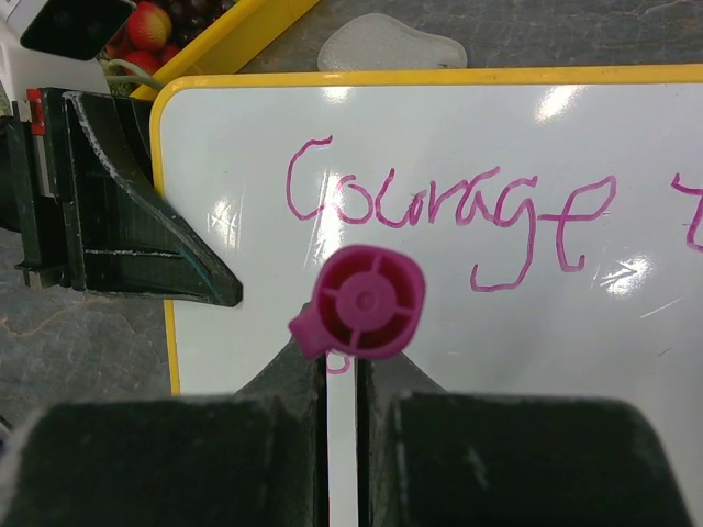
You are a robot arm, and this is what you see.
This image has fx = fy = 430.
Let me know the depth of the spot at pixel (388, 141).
17.8 cm
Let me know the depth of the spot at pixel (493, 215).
17.0 cm
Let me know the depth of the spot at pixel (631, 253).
15.6 cm
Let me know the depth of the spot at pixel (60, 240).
21.7 cm
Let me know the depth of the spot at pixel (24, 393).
39.1 cm
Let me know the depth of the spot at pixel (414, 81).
16.9 cm
